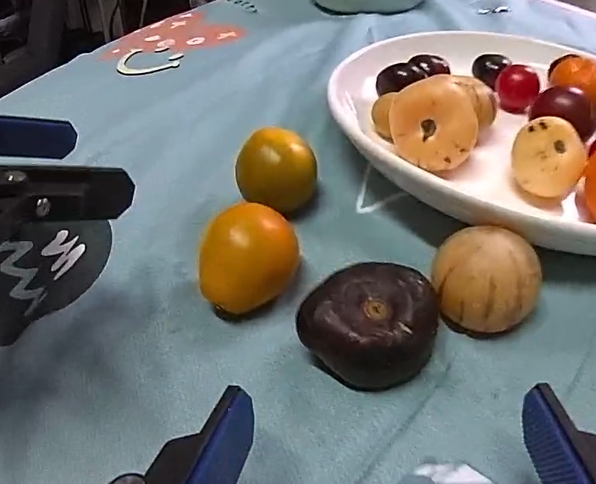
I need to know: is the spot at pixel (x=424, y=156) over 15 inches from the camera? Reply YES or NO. NO
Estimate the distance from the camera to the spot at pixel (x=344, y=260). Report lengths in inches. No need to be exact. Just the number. 8
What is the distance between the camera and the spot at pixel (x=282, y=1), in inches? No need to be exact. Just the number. 20
